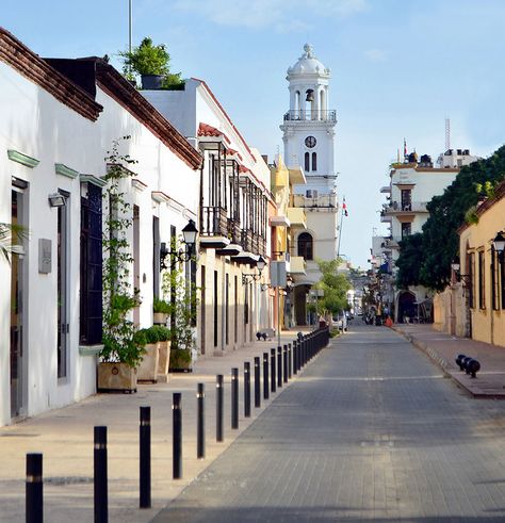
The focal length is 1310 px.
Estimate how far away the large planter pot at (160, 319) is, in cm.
2921.9
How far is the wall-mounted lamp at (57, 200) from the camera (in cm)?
1951.6
